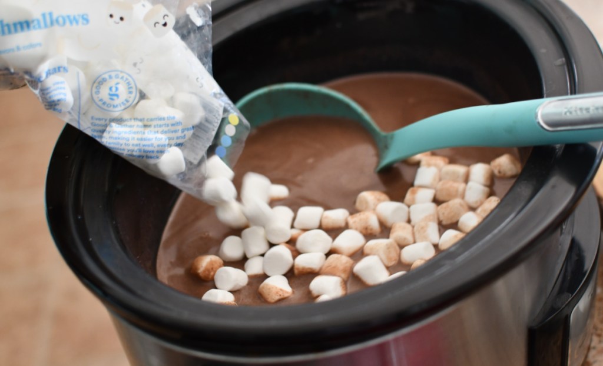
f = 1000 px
From where this photo was taken, how far away is the mini marshmallow at x=314, y=242?
1: 12cm
2: 86cm
3: 23cm
4: 44cm

4

What depth would a depth sensor at the camera report for the pile of marshmallows?
1: 5cm
2: 22cm
3: 45cm
4: 11cm

3

What is the depth value of the hot chocolate?
1: 73cm
2: 48cm

2

Distance, the hot chocolate at x=321, y=172 to the pile of marshmallows at x=365, y=222?
1: 7cm
2: 5cm

2

Along the viewing direction, how far away is point x=450, y=215?
1: 194cm
2: 93cm
3: 44cm
4: 406cm

3

the camera and point x=77, y=56 more than 20cm apart?
1: Yes
2: No

1

I want to know how far point x=199, y=52 is from the camera.
1: 24cm
2: 44cm

2

Find the real distance, not the image one, between point x=77, y=56 and the mini marshmallow at x=314, y=242.
1: 9cm
2: 13cm
3: 6cm

2

